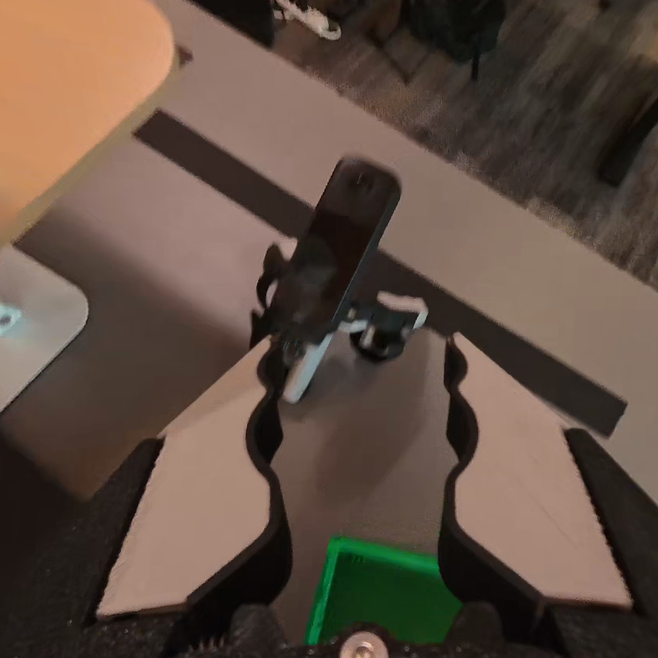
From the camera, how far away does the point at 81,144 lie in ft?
0.812

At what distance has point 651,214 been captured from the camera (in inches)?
60.44

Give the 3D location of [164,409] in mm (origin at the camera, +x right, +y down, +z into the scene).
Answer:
(-137, 72, 373)

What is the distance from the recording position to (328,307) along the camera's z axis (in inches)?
10.84

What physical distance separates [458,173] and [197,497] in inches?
19.89

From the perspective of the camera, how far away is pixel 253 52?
0.564m

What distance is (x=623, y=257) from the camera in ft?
4.754

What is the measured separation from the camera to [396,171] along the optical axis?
0.500m

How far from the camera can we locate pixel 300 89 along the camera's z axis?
1.787ft

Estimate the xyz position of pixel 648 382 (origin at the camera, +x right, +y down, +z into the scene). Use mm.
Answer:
(323, 56, 402)

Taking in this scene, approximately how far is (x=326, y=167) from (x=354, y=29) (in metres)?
1.668

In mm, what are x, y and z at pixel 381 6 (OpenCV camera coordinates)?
(231, -1281, 1913)

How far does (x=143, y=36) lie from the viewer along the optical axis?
27.4 cm

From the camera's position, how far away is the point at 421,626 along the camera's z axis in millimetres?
302
